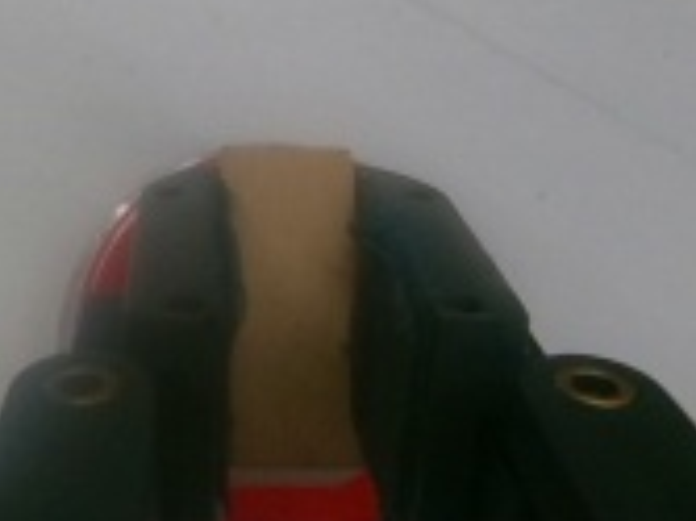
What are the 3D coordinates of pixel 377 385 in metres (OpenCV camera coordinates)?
(0.002, 0.012, 0.088)

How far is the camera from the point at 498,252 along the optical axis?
0.193 m

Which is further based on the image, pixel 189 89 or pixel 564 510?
pixel 189 89

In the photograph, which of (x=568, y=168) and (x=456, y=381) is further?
(x=568, y=168)

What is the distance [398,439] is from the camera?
0.083 m

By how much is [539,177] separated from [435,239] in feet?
0.385

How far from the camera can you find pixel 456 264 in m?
0.087

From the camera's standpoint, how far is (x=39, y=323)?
163mm

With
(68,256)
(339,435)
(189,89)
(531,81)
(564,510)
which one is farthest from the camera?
(531,81)

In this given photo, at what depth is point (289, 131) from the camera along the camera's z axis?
7.55 inches

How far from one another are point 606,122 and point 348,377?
0.453 ft

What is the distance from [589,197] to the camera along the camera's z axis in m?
0.204

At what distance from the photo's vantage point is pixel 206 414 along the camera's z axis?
7.7 cm

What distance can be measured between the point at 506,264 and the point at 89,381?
132mm

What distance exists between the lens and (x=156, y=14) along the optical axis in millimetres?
195

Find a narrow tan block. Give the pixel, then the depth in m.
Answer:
[289, 327], 0.095 m

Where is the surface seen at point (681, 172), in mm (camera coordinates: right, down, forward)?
(73, -20, 213)

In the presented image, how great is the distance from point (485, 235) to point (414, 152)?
23 mm
